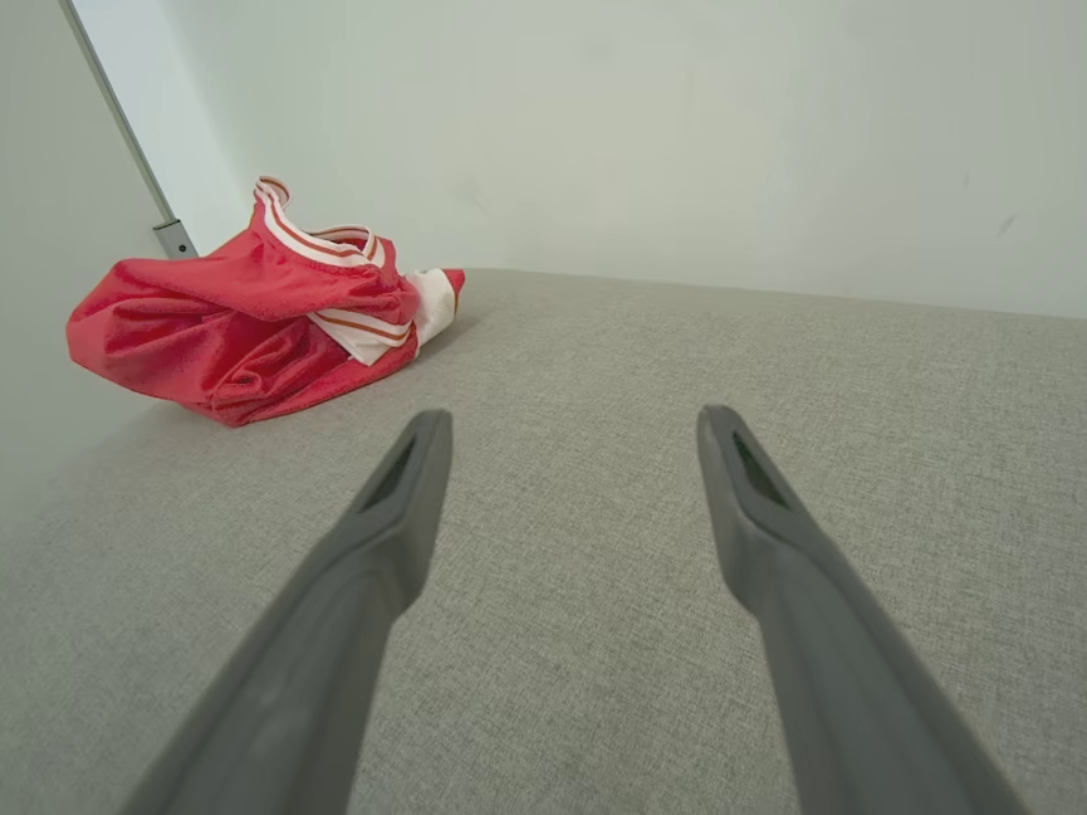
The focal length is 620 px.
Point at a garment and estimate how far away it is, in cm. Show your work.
Position in the image: (256, 325)
Endpoints: (212, 419), (304, 231)
Size in the image = √((304 − 212)² + (419 − 231)²) = 209 px
True size ≈ 13.5 cm
Distance = focal length × true size / size in the image = 620 × 13.5 / 209 = 40.0 cm
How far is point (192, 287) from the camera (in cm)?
38.7
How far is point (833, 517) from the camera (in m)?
0.23
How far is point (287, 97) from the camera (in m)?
0.90
